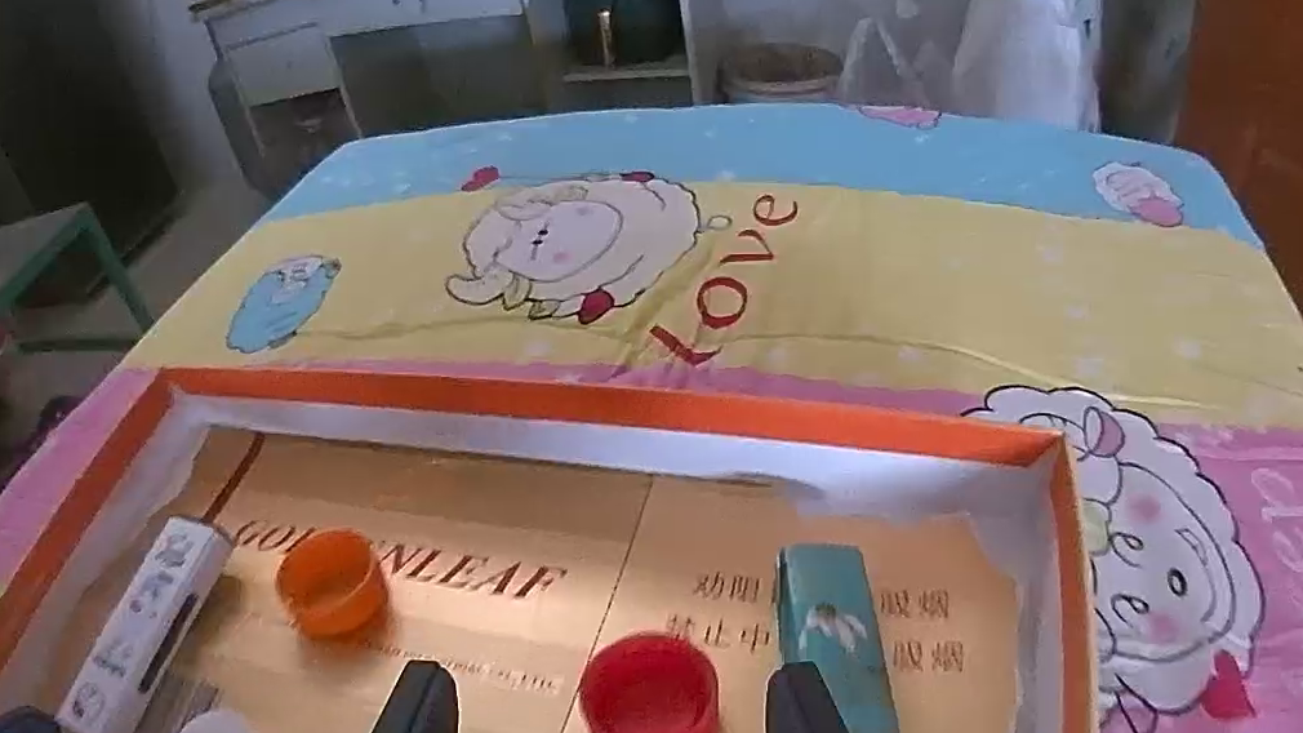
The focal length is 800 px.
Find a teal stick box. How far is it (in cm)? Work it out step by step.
Position in the image: (835, 639)
Edge pixels: (782, 664), (881, 642)
Size in the image = √((881 - 782)² + (664 - 642)²) = 101 px
True size ≈ 2.3 cm
Distance = focal length · true size / size in the image = 800 · 2.3 / 101 = 18.2 cm
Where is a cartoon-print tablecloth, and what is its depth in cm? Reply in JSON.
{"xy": [893, 265], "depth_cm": 28.7}
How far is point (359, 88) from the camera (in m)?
1.678
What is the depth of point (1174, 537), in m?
0.187
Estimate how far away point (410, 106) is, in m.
1.831
